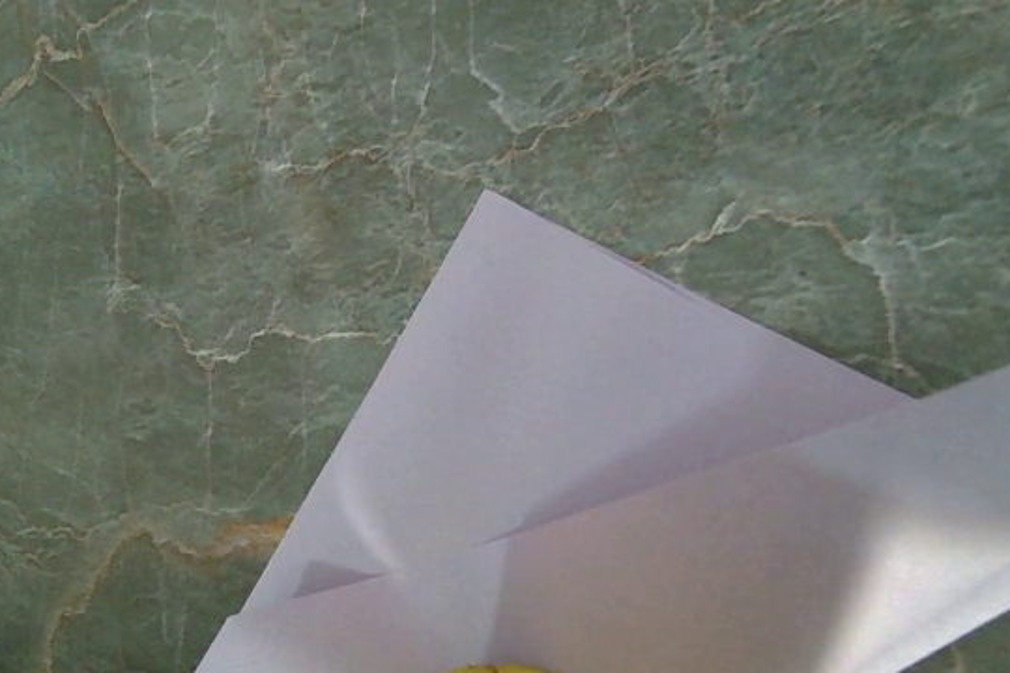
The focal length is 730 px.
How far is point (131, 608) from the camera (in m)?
0.125
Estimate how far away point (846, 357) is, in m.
0.079
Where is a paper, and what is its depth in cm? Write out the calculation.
Pixel: (552, 386)
Endpoints: (479, 203), (578, 509)
Span in pixels = sqrt((578 - 479)^2 + (509 - 203)^2) = 322 px
Physical span ≈ 4.3 cm
Depth = focal length * physical span / span in pixels = 730 * 4.3 / 322 = 9.7 cm
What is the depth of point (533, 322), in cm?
9.4
